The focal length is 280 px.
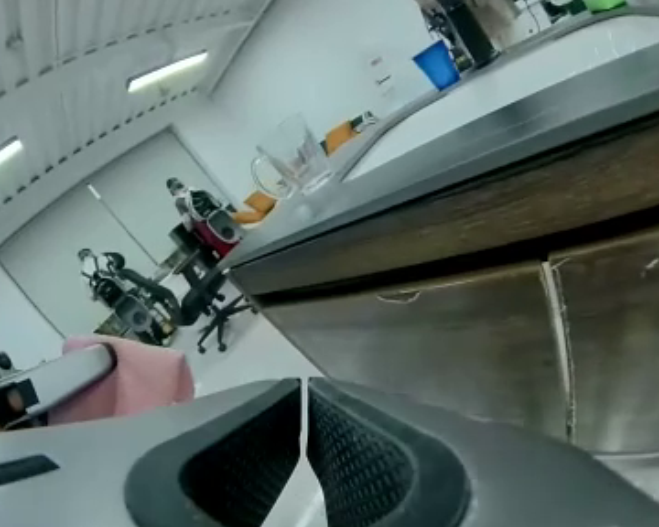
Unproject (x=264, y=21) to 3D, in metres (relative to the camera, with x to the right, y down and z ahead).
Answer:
(-0.864, -3.439, 3.043)

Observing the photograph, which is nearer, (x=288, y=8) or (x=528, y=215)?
(x=528, y=215)

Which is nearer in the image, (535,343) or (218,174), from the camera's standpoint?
(535,343)

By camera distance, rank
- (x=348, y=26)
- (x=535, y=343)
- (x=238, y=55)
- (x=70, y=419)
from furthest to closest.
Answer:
(x=238, y=55) > (x=348, y=26) > (x=535, y=343) > (x=70, y=419)

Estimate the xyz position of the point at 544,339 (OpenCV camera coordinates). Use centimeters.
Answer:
(19.0, 6.9, 21.3)

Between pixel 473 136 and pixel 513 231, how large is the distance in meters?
0.071

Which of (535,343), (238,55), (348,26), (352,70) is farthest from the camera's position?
(238,55)

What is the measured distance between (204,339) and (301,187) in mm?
2204

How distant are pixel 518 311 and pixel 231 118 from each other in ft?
18.165

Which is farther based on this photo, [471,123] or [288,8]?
[288,8]

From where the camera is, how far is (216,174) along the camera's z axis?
4.377m

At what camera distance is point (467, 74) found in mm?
400

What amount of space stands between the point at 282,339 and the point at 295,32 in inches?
151.87

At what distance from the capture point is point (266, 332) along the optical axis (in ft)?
5.952

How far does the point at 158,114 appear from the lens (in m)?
3.694

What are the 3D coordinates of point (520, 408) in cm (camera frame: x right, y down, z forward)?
(24.9, 19.0, 30.6)

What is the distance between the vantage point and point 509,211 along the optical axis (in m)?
0.153

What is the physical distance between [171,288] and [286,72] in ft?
11.191

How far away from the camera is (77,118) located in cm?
228.0

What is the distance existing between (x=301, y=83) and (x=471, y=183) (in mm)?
4298

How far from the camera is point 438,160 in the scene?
178mm

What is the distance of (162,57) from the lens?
254.5cm

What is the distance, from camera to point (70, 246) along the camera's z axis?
2.888m
